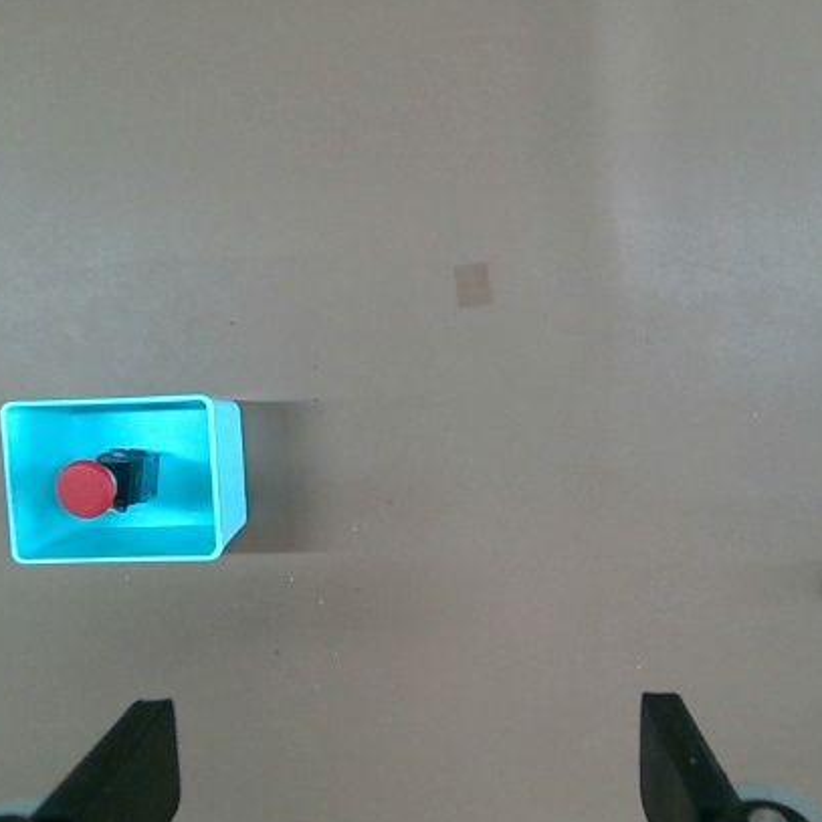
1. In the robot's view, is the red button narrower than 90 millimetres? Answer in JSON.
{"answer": true}
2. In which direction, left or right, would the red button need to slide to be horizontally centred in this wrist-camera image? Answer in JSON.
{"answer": "right"}
